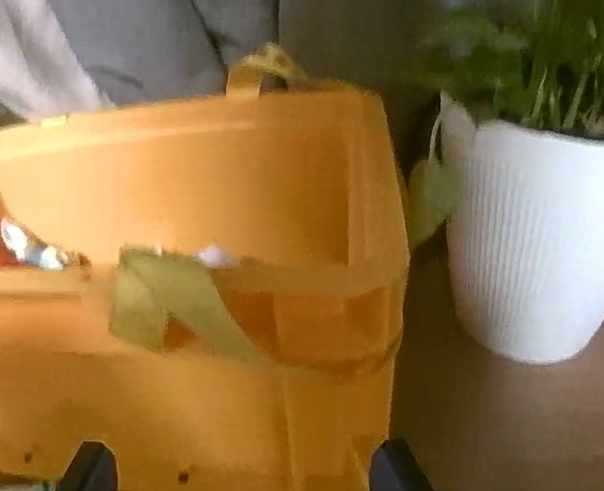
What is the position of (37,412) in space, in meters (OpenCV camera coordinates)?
(-0.130, 0.081, 0.233)

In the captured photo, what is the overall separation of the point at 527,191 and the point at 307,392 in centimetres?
14.4

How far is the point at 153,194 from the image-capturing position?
343 millimetres

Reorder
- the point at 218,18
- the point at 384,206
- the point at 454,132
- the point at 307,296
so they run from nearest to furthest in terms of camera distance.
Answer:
the point at 307,296 < the point at 384,206 < the point at 454,132 < the point at 218,18

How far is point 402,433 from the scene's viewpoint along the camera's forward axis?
276 millimetres

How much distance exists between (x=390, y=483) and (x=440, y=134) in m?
0.221

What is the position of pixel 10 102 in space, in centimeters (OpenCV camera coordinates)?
(-24.9, -13.2, 40.7)

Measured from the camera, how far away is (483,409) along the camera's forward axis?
28.6cm

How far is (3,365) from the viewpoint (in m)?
0.211

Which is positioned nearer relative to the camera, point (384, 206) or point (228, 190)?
point (384, 206)

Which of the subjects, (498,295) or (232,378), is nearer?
(232,378)

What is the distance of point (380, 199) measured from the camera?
19.9cm

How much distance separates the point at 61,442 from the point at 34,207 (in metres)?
0.183

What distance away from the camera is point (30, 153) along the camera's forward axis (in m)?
0.333

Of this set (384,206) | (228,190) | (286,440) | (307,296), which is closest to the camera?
(307,296)

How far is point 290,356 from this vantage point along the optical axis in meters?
0.167

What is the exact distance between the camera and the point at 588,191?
229mm

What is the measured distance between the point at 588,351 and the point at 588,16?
0.211m

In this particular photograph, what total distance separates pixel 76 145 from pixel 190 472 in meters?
0.220

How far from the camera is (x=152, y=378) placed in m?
0.204

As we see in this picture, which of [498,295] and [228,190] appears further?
[228,190]

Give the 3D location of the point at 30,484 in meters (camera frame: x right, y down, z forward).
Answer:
(-0.149, 0.131, 0.249)

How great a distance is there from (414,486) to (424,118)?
339 mm
